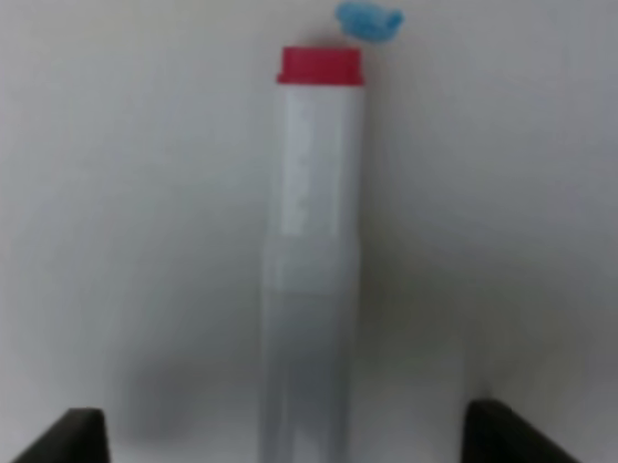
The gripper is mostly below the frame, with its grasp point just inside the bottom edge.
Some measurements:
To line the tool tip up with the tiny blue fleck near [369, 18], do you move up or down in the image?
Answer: up
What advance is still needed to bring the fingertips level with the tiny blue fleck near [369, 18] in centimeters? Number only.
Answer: 2.2
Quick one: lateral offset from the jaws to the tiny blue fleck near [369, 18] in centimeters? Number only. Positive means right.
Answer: +1.3
